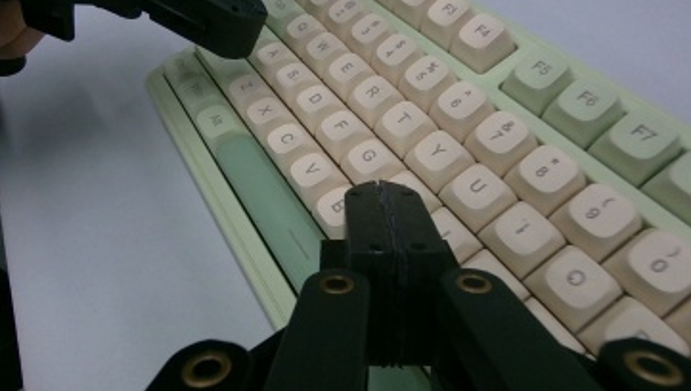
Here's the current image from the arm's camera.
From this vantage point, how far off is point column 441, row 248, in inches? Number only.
2.9
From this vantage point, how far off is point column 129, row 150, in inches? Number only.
8.5
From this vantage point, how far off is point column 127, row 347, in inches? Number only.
6.2
